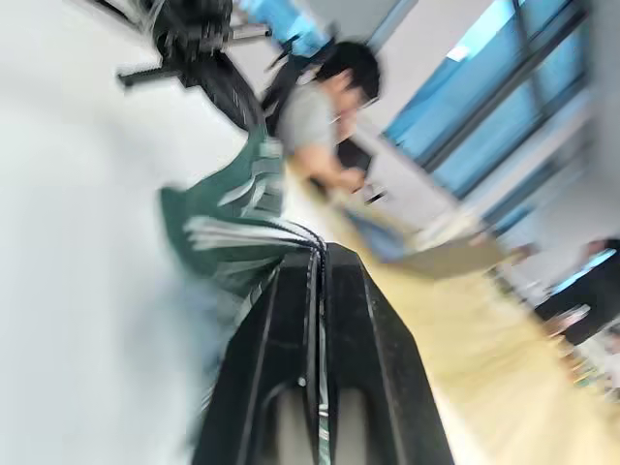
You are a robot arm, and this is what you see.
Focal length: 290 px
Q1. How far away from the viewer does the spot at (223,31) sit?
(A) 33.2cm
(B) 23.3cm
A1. B

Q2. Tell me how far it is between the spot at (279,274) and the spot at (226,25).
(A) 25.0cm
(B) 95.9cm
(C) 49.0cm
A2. A

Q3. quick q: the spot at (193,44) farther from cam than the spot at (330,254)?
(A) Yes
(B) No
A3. A

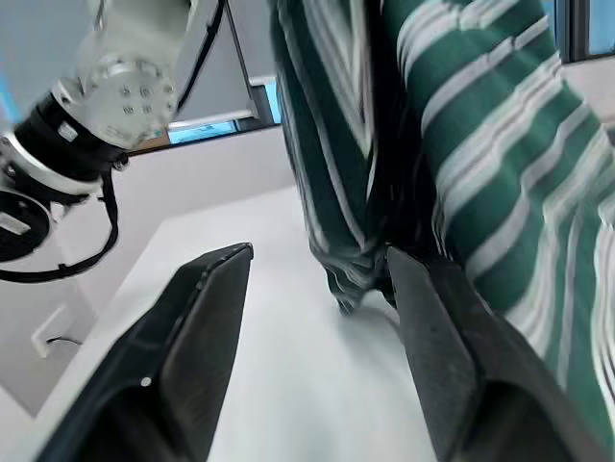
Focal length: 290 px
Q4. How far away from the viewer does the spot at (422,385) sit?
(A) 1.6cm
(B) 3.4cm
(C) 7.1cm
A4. C

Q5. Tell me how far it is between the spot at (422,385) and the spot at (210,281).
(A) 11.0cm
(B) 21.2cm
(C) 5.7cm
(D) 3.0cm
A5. C

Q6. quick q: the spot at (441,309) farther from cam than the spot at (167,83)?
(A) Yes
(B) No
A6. B

